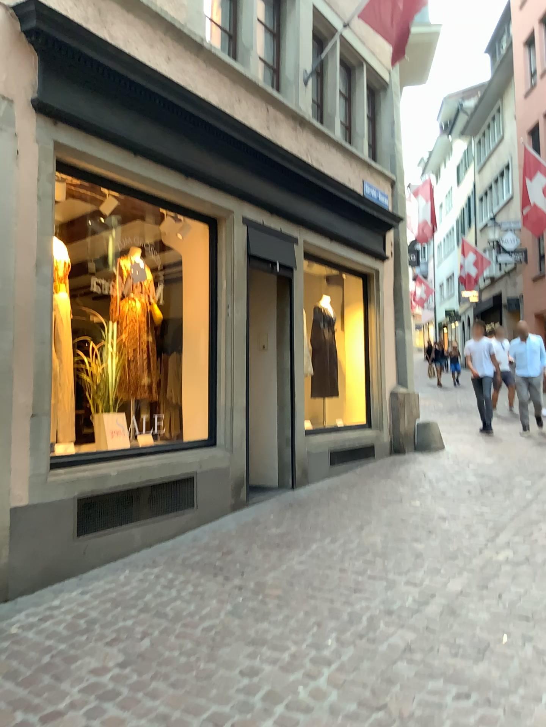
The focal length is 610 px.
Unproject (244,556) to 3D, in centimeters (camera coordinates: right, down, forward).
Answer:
(-18, 133, 402)

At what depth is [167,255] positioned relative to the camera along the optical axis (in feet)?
15.7

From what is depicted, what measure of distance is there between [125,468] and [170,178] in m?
2.14

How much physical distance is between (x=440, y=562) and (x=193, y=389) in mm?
2200

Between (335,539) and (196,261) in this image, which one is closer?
(335,539)

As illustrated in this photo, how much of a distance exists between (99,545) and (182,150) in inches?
114

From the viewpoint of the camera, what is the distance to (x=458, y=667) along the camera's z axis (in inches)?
97.9

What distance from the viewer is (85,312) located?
15.5 feet

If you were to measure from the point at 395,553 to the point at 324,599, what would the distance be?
897 mm

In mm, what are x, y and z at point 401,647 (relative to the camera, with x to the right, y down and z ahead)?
(571, 1293, 2686)

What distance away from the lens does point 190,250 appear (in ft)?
15.8

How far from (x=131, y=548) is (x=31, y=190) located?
7.91 ft

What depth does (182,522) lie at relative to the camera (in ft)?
15.0

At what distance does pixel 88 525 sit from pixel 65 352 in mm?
1306

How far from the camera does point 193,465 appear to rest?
4.73m

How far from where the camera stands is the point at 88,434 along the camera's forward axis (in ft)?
14.8

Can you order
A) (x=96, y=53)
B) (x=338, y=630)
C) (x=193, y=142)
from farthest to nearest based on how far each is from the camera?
(x=193, y=142), (x=96, y=53), (x=338, y=630)

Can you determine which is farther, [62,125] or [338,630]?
[62,125]

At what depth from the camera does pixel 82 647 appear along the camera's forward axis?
277cm

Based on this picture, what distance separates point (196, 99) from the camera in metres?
4.66

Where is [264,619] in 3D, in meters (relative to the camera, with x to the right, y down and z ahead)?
(-0.04, 1.32, 3.04)

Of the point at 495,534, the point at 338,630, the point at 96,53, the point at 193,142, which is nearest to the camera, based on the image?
the point at 338,630

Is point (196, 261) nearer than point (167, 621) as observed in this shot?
No
